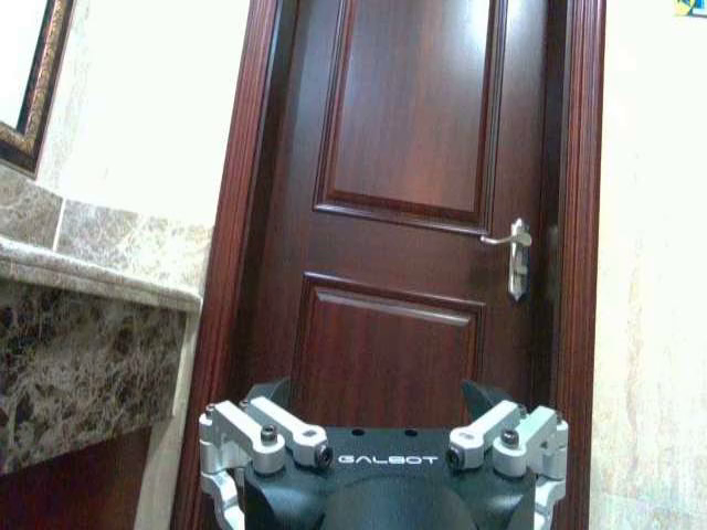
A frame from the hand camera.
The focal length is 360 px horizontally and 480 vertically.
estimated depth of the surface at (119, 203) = 83.9 centimetres
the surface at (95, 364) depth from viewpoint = 53.3 centimetres
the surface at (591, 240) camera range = 72.8 centimetres
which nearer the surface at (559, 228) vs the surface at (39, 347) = the surface at (39, 347)
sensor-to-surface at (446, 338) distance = 84.2 centimetres
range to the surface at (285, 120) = 93.3 centimetres
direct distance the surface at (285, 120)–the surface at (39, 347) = 64.5 centimetres
